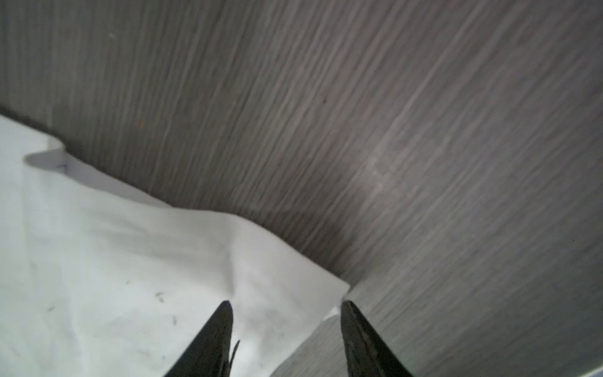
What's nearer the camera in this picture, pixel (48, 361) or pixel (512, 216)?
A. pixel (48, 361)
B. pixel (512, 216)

B

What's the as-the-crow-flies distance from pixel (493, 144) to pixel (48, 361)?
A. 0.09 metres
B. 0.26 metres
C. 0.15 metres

B

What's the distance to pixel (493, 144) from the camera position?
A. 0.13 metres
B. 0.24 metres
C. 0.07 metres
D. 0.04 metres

C

